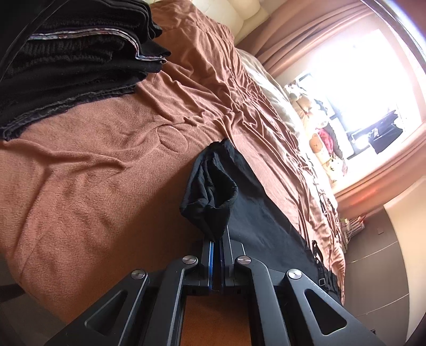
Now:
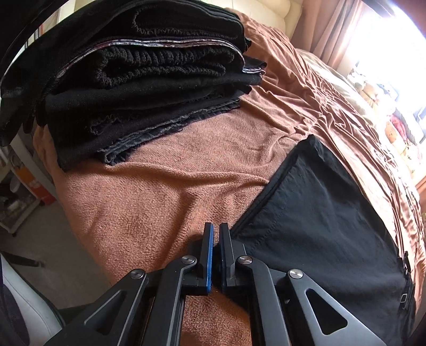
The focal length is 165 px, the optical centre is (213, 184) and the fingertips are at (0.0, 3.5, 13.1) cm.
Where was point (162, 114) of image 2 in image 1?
[50, 96]
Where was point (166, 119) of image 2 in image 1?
[53, 101]
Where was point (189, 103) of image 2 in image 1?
[77, 86]
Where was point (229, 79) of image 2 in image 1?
[117, 65]
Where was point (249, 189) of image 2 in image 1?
[101, 170]
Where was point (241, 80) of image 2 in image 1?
[131, 67]
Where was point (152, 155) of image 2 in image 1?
[36, 134]
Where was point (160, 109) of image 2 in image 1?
[50, 92]
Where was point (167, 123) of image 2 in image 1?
[54, 104]
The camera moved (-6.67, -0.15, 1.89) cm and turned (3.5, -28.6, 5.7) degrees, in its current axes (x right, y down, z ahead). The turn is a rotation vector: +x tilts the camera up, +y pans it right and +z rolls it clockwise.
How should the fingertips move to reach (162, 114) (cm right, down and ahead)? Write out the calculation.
Match in image 1: (50, 96)
Lens distortion: too large to triangulate
Depth by eye ~ 14.4 cm
Right of the camera ~ -4.9 cm
Down from the camera ~ -6.9 cm
From the fingertips = (right, down, depth) - fingertips = (-4.9, -6.9, 14.4) - (0.0, 3.5, 13.1) = (-4.9, -10.4, 1.3) cm
Between the fingers? no
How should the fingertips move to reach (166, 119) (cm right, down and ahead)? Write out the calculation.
Match in image 1: (53, 101)
Lens distortion: too large to triangulate
Depth by eye ~ 15.2 cm
Right of the camera ~ -4.8 cm
Down from the camera ~ -6.6 cm
From the fingertips = (right, down, depth) - fingertips = (-4.8, -6.6, 15.2) - (0.0, 3.5, 13.1) = (-4.8, -10.1, 2.1) cm
Between the fingers? no
